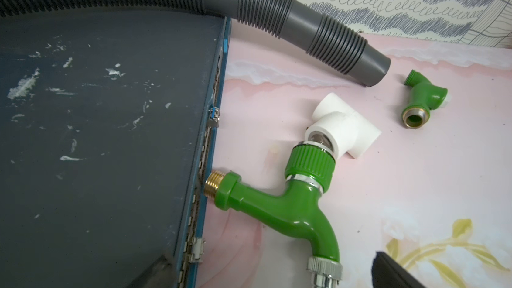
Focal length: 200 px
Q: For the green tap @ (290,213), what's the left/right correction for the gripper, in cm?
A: right by 1 cm
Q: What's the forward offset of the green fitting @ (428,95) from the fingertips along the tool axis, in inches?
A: about 8 in
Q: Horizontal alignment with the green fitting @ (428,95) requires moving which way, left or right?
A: right
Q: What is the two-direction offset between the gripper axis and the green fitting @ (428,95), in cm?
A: right by 19 cm, up by 3 cm
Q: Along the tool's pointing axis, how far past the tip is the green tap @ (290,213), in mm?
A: about 48 mm
